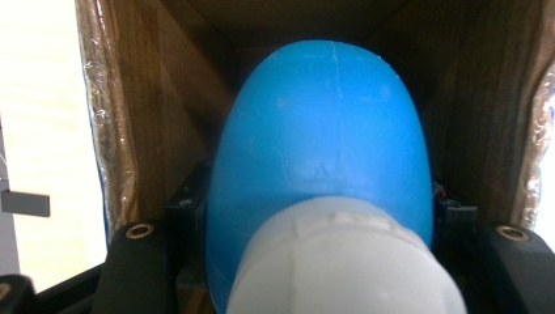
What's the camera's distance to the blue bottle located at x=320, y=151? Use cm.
7.2
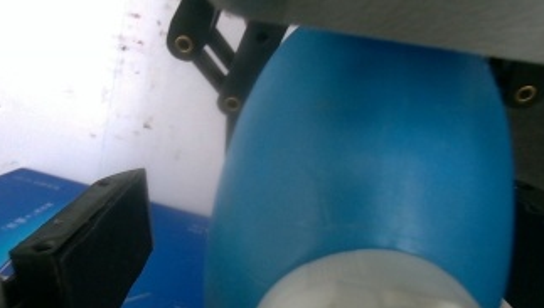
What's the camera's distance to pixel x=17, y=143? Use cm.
37.8
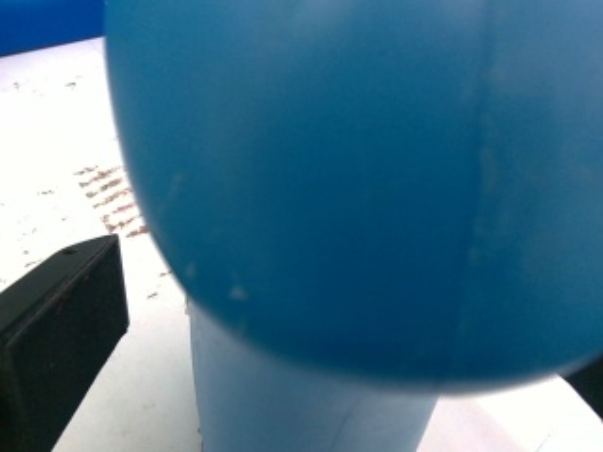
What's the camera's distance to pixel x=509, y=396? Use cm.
17.6
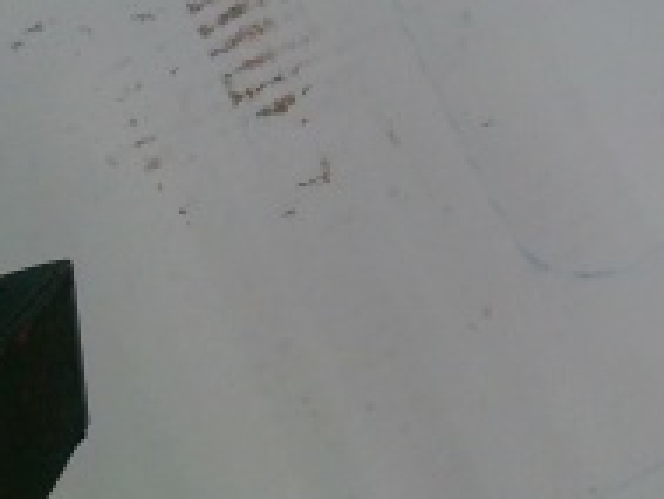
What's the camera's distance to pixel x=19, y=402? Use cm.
8.0
